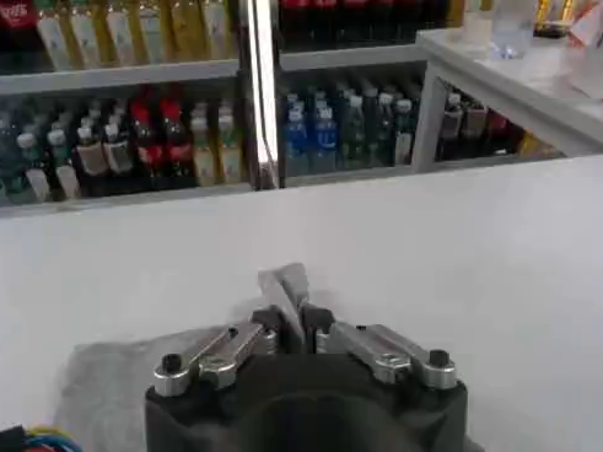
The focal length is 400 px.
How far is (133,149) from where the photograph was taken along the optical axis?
1031 mm

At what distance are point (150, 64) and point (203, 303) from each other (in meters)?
0.86

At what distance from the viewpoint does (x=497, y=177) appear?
1.125 ft

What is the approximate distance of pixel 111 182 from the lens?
104.9 cm

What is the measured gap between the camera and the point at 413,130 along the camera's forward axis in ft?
3.71

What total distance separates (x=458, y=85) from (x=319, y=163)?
44.7cm

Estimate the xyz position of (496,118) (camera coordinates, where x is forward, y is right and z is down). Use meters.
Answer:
(1.150, 0.544, -0.299)

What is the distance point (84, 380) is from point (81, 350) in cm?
1.9

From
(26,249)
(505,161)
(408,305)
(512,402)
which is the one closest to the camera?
(512,402)

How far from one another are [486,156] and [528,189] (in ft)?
3.24

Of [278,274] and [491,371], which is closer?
[491,371]

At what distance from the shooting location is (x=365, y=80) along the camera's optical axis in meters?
1.17

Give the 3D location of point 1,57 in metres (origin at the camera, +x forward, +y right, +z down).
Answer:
(0.860, -0.673, -0.379)

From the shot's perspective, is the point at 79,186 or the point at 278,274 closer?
the point at 278,274

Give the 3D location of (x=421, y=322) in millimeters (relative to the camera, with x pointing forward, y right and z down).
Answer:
(222, 65, 53)

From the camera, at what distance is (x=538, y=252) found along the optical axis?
0.27 metres

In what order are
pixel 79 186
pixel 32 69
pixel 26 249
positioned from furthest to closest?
1. pixel 79 186
2. pixel 32 69
3. pixel 26 249

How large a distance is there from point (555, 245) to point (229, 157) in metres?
0.90

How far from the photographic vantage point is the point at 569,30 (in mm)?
775

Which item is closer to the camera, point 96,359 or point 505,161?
point 96,359

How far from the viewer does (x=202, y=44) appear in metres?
0.93

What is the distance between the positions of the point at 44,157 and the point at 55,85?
21.1 centimetres

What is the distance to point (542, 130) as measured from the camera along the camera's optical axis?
562mm
